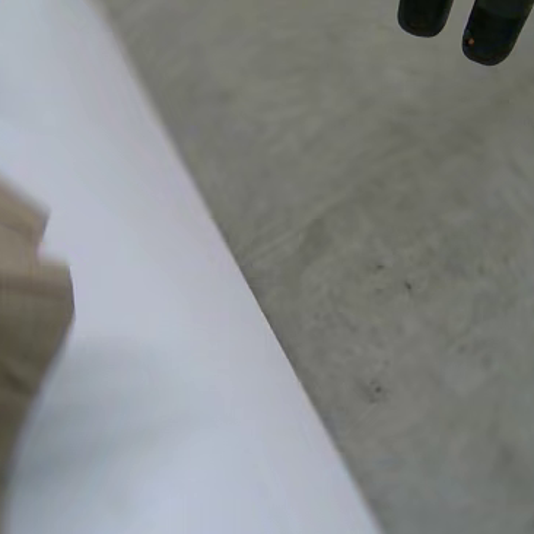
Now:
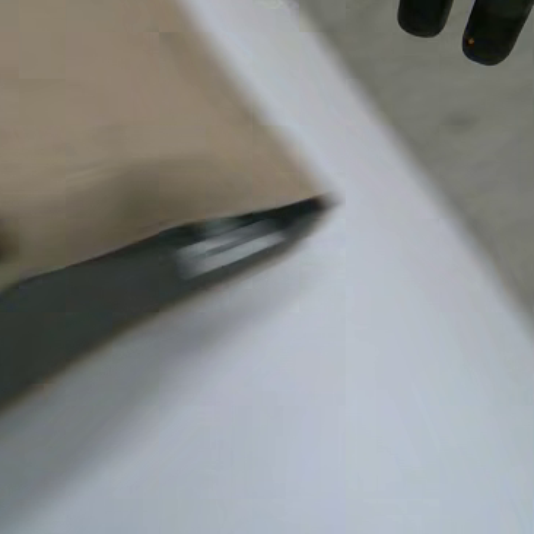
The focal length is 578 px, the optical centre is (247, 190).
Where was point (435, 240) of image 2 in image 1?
[338, 520]
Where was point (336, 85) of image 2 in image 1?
[257, 338]
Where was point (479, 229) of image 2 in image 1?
[384, 507]
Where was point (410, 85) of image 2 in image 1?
[328, 347]
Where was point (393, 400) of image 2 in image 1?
out of view
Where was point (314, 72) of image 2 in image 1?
[238, 324]
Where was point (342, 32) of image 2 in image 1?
[269, 284]
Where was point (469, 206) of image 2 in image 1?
[375, 480]
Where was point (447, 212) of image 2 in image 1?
[353, 483]
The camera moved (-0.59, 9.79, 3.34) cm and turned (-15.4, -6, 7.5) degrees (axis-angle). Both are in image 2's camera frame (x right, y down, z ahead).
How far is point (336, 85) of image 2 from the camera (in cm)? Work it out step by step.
Match in image 1: (257, 338)
Lens distortion: small
Corrected for the turn = (257, 338) rotated by (15.4, 6, -7.5) degrees = (326, 174)
Shift in y = 174 − 85 = 89 px
Pixels from centre = 174 − 190 = -16 px
Depth = (focal length × move down − pixels from centre × move ahead) ÷ shift = (578 × 9.79 − (-16) × 3.34) ÷ 89 = (5658.62 − (-53.44)) ÷ 89 = 5712.06 ÷ 89 = 64.2 cm
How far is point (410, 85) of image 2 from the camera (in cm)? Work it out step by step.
Match in image 1: (328, 347)
Lens distortion: small
Corrected for the turn = (328, 347) rotated by (15.4, 6, -7.5) degrees = (397, 174)
Shift in y = 174 − 85 = 89 px
Pixels from centre = 174 − 190 = -16 px
Depth = (focal length × move down − pixels from centre × move ahead) ÷ shift = (578 × 9.79 − (-16) × 3.34) ÷ 89 = (5658.62 − (-53.44)) ÷ 89 = 5712.06 ÷ 89 = 64.2 cm
